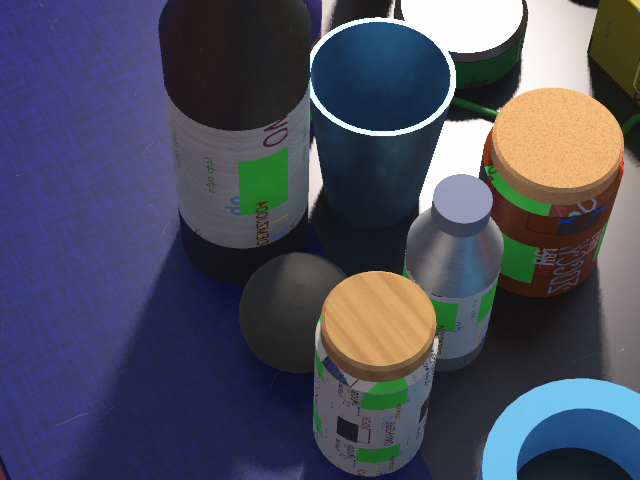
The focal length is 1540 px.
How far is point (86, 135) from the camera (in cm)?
95.7
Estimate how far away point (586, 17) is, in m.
1.01
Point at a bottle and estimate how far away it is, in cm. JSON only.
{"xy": [457, 265], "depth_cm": 78.4}
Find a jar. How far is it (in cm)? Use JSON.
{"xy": [551, 187], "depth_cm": 80.7}
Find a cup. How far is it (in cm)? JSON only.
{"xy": [378, 96], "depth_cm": 91.3}
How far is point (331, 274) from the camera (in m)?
0.83
